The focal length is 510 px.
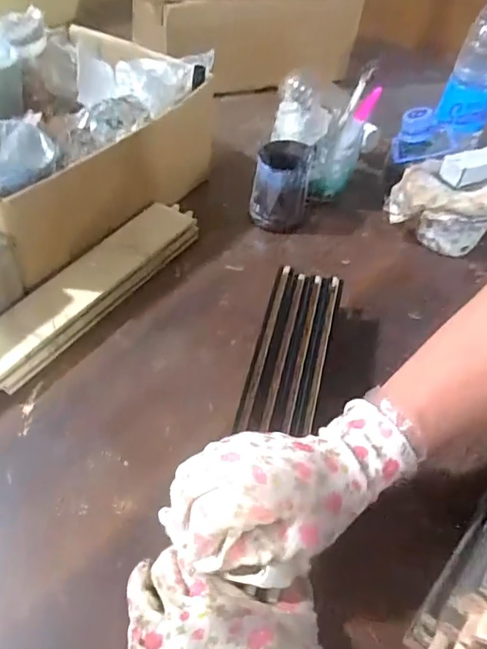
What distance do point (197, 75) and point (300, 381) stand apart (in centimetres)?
38.3

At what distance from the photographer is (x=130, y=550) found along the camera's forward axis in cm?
35.2

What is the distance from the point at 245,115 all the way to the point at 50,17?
0.568m

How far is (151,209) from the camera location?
0.587 m

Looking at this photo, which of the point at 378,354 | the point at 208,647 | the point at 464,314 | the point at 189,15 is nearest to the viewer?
the point at 208,647

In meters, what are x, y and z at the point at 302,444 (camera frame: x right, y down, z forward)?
(0.035, 0.076, 0.313)

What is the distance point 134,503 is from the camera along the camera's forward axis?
1.234ft

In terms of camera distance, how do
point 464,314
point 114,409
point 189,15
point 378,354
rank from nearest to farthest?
point 464,314, point 114,409, point 378,354, point 189,15

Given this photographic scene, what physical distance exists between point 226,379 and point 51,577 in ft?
0.752

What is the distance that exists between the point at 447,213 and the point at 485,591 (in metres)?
0.407

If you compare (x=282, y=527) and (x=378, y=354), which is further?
(x=378, y=354)

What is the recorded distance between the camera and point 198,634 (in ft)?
0.901

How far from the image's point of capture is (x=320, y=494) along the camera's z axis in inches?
11.27

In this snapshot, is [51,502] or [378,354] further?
[378,354]

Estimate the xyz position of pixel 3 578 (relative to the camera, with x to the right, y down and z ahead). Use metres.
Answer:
(-0.171, 0.182, 0.322)

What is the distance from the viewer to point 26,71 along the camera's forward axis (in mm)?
576

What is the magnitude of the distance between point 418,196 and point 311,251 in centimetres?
11.9

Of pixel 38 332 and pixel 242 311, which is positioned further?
pixel 242 311

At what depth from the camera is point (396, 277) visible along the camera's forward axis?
1.965 feet

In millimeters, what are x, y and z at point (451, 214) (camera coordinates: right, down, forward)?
(208, -106, 580)

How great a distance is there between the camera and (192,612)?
28.2 centimetres

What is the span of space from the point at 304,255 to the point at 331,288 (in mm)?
117

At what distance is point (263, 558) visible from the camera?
29.0cm
